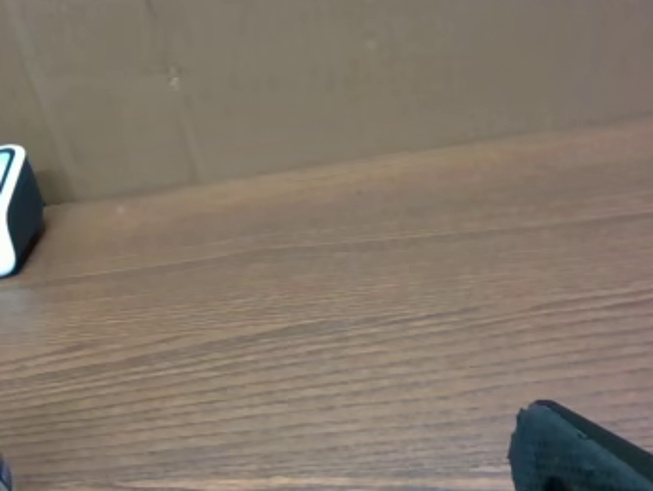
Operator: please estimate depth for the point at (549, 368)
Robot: 0.357 m
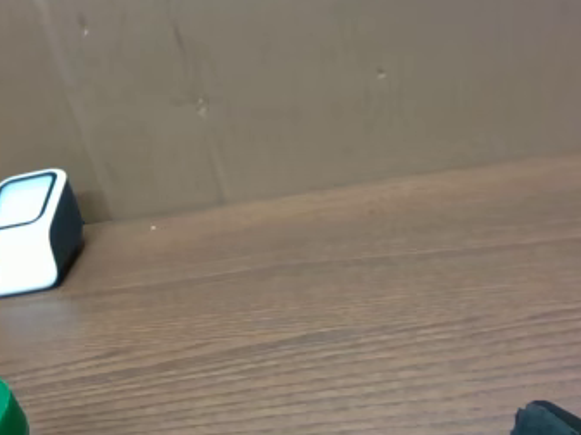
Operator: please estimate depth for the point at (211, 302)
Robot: 0.472 m
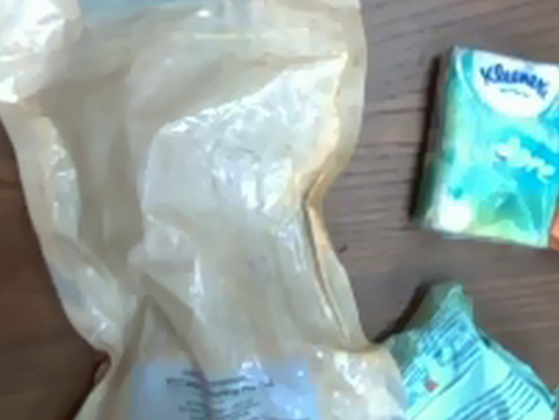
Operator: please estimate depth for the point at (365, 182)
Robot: 0.385 m
